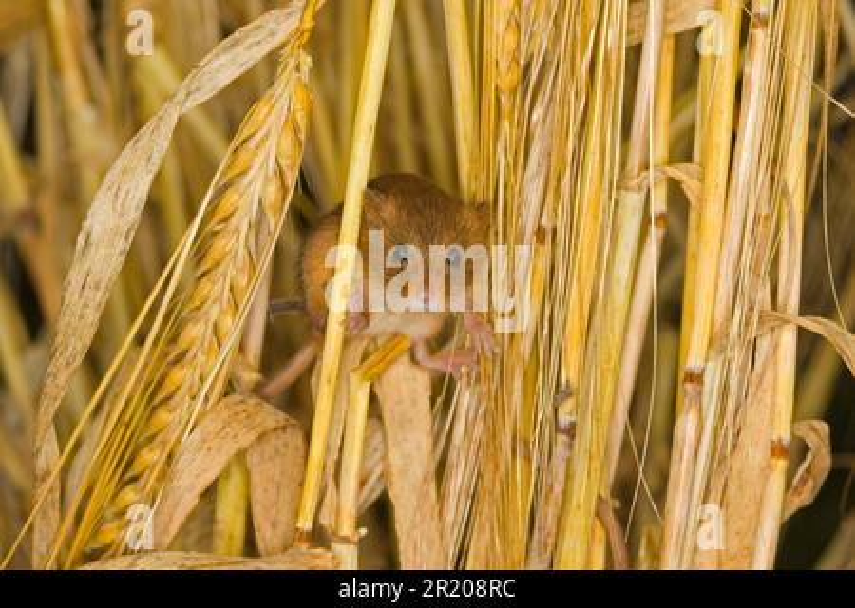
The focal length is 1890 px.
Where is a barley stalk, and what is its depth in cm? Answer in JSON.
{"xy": [204, 310], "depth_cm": 31.7}
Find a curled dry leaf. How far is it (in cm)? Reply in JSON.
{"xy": [219, 561], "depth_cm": 31.9}
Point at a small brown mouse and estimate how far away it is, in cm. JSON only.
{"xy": [401, 242], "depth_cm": 37.6}
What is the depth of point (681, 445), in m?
0.319
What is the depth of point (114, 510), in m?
0.320
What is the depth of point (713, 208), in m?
0.316
